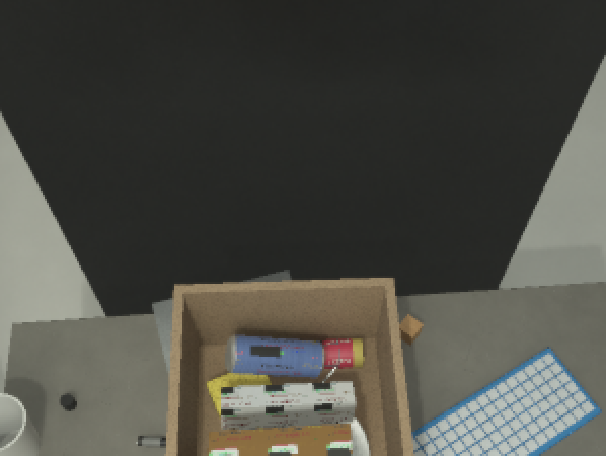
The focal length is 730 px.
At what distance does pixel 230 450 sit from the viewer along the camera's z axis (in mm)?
872

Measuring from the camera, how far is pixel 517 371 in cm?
109.7

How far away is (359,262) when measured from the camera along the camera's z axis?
170.4cm

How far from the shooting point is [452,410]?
106.3 cm

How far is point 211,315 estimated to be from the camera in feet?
3.473

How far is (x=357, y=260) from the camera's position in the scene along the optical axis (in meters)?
1.696

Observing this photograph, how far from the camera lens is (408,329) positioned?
3.688 feet

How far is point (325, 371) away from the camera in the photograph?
3.652 ft

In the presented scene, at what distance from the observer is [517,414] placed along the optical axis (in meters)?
1.055
